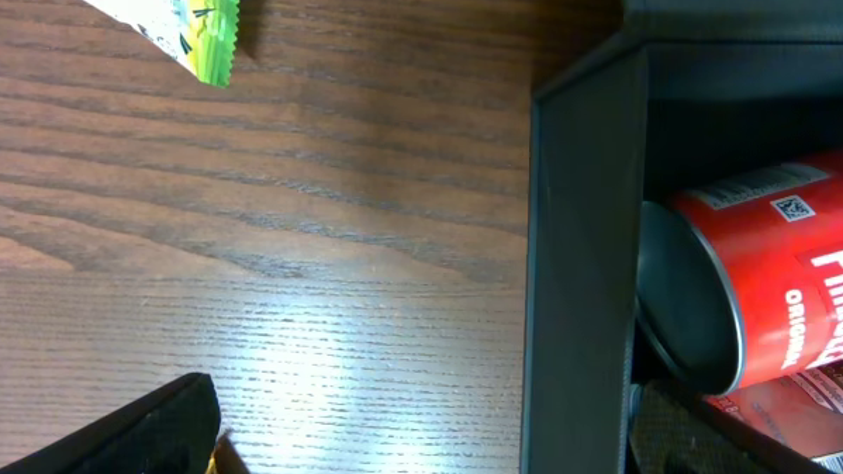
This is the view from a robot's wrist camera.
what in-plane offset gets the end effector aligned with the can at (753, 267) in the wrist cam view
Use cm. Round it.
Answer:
9 cm right and 1 cm up.
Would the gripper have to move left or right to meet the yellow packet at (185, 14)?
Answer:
Pretty sure it's left.
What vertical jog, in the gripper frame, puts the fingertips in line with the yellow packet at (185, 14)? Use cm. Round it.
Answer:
Shift 7 cm up.
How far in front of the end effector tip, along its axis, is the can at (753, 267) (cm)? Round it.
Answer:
4 cm along the approach axis.
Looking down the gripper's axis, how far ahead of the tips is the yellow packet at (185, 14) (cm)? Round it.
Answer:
About 9 cm along the axis.
